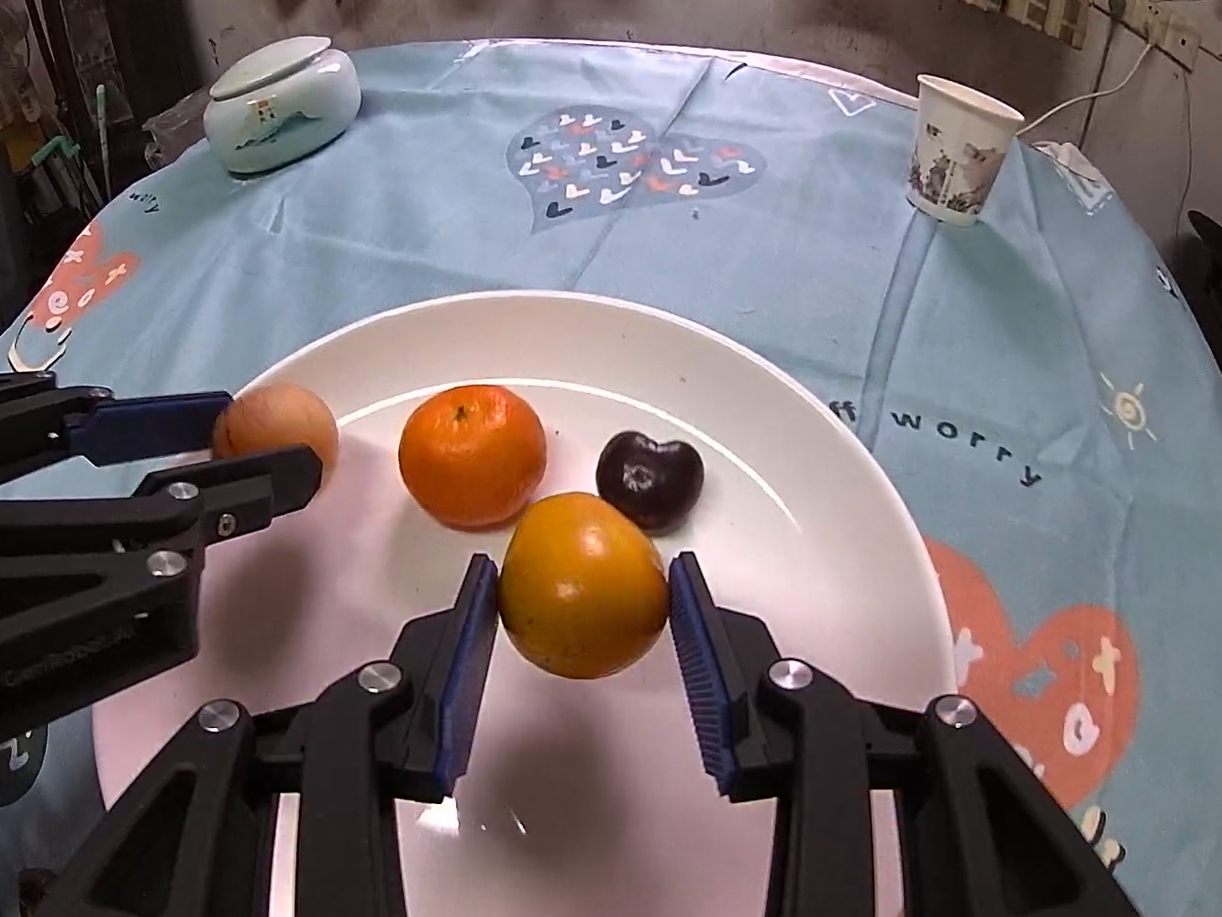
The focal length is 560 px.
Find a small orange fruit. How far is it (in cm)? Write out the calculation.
Pixel: (474, 451)
Opposite edges: (398, 456), (546, 456)
Size in the image = 546 - 398 = 148 px
True size ~ 4.4 cm
Distance = focal length * true size / size in the image = 560 * 4.4 / 148 = 16.6 cm
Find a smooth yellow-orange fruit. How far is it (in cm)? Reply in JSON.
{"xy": [582, 587], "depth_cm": 10.4}
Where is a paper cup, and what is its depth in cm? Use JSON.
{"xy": [963, 131], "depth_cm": 23.9}
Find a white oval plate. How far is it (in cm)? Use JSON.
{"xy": [586, 877], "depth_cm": 11.5}
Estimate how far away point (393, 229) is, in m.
0.29
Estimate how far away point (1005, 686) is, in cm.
13.4
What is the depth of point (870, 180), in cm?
30.5
